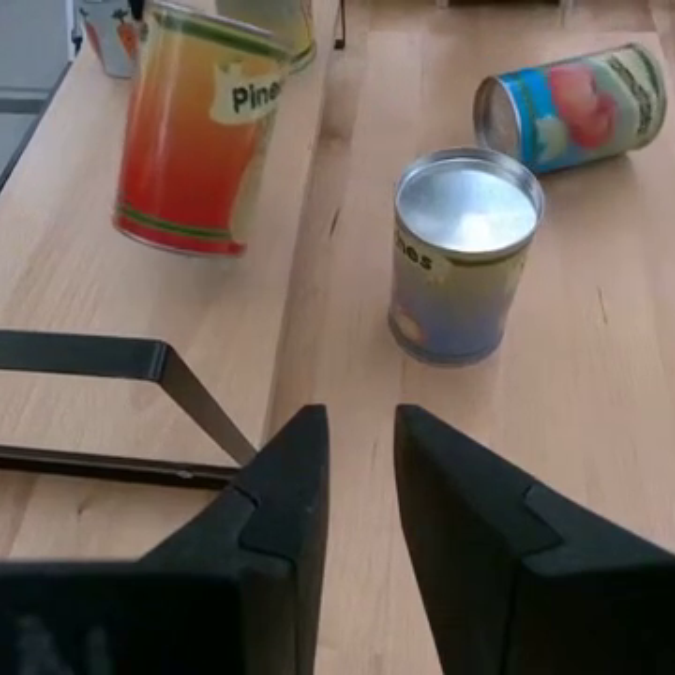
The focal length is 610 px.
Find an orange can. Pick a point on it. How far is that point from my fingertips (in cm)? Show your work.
Where the fingertips would meet: at (368, 442), depth ≈ 10.9 cm
Orange can: at (212, 59), depth ≈ 24.4 cm
Ahead = object depth - fingertip depth = 24.4 - 10.9 = 13.5 cm
Right of the fingertips ≈ -4.9 cm
Down from the fingertips ≈ -13.1 cm
Straight-line distance = √(ahead² + right² + down²) = √(13.5² + (-4.9)² + (-13.1)²) = 19.4 cm
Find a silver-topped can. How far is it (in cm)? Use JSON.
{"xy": [467, 190], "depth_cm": 28.4}
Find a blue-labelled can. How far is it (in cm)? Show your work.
Pixel: (567, 113)
Edges: (559, 62), (582, 161)
Span in the image = √((582 - 559)² + (161 - 62)²) = 102 px
Real span ≈ 6.1 cm
Depth = focal length × real span / span in the image = 610 × 6.1 / 102 = 36.5 cm
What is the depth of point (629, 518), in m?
0.29
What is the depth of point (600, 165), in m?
0.42
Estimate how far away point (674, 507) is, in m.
0.29
